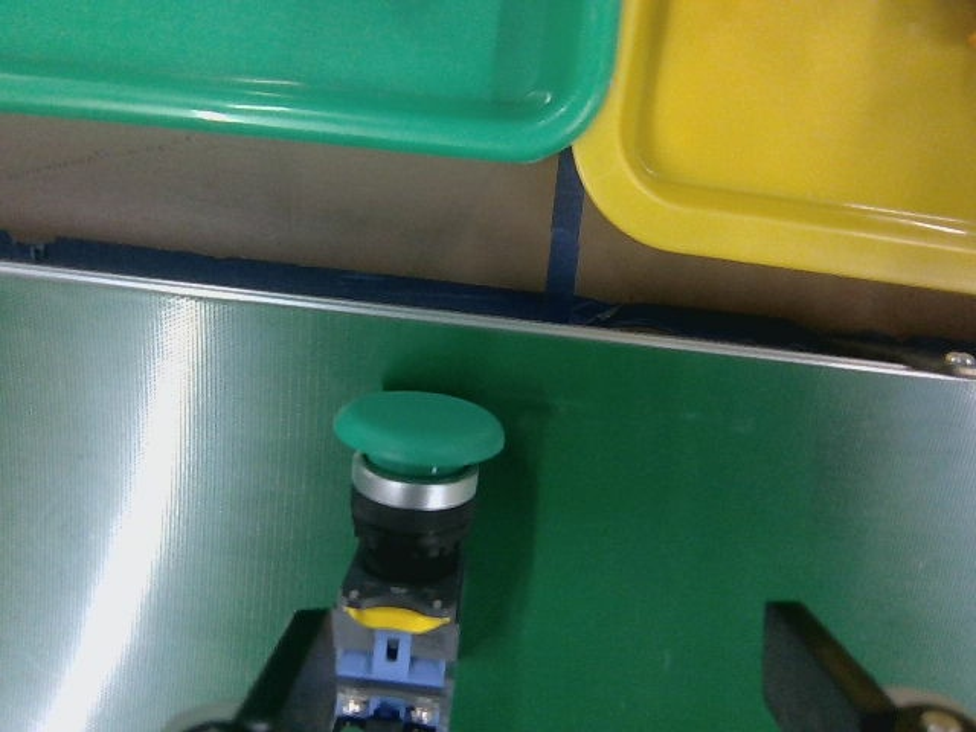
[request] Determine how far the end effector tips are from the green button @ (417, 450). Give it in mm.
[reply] Around 48 millimetres.
